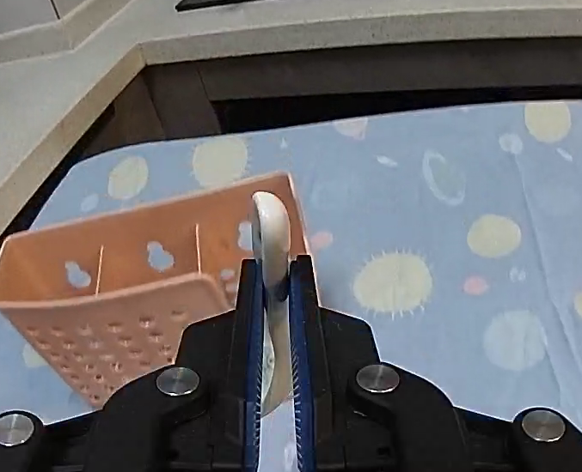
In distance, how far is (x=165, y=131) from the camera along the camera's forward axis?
866mm

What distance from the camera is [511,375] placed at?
1.082ft

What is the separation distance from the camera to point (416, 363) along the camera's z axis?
0.355m

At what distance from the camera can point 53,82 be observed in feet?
2.292

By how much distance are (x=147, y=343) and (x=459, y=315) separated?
0.715 ft

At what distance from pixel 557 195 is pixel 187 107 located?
585 millimetres

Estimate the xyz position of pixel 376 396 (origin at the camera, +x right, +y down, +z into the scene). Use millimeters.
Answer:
(12, 24, 75)

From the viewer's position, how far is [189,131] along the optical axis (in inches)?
33.87

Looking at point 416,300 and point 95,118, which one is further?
point 95,118

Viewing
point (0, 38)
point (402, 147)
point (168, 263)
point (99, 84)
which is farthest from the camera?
point (0, 38)

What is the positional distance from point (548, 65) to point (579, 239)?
0.335 metres

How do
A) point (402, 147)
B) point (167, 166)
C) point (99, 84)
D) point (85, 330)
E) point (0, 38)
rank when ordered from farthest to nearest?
point (0, 38) → point (99, 84) → point (167, 166) → point (402, 147) → point (85, 330)

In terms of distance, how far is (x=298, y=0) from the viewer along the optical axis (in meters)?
0.718

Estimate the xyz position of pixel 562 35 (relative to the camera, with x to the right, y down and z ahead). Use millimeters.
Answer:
(345, -238, 572)

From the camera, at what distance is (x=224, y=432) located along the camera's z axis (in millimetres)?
72

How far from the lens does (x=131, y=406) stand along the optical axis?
72mm

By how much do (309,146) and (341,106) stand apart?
0.252m

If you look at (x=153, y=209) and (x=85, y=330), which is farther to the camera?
(x=153, y=209)

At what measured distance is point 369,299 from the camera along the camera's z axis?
40.4 cm

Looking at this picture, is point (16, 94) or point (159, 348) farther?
point (16, 94)

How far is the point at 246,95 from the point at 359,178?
0.341 m

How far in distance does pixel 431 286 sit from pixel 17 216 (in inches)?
17.49

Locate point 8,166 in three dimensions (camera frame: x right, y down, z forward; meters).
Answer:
(-0.324, -0.069, 0.547)
